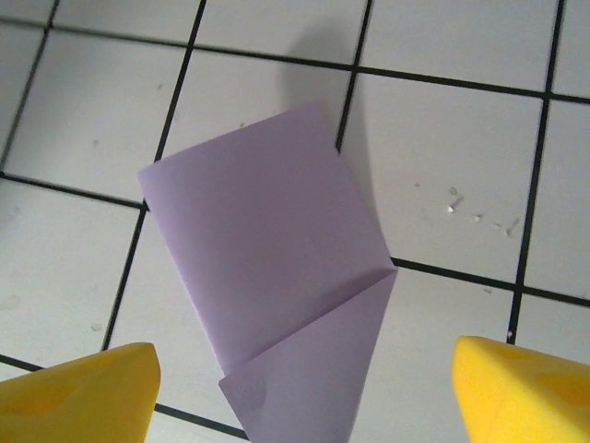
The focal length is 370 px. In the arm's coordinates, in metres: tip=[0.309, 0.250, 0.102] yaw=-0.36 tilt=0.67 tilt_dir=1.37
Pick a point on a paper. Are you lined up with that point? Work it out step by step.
Paper: pixel (267, 249)
Where the gripper would land, going straight down: (324, 330)
Gap right in the picture ≈ -0.026 m
Gap up in the picture ≈ 0.040 m
Picture right, in the arm's axes = (cos(yaw), sin(yaw)) = (cos(-0.36), sin(-0.36)) = (0.936, -0.352)
Picture up, in the arm's axes = (-sin(yaw), cos(yaw)) = (0.352, 0.936)
Move = gap right × picture right + gap up × picture up = -0.026 × (0.936, -0.352) + 0.040 × (0.352, 0.936) = (-0.010, 0.047) m
Target = tip + move = (0.309, 0.250) + (-0.010, 0.047) = (0.299, 0.297) m
Distance to move = √((-0.010)² + 0.047²) = 0.048 m
Lined up (within 0.02 m)? 0.048 ≥ 0.02, so no
